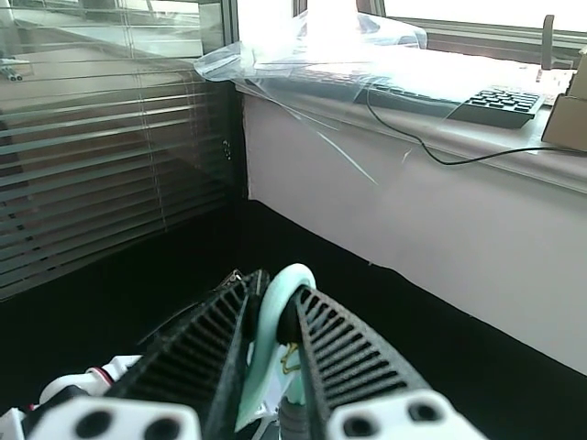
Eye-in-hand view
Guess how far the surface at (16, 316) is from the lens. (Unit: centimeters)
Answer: 62.1
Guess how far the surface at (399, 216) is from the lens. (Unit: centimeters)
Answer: 63.3
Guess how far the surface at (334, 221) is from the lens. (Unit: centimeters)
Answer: 74.7
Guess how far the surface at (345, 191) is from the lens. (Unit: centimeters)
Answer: 69.8
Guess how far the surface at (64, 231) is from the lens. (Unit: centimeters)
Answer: 69.2
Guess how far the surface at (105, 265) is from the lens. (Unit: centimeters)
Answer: 72.9
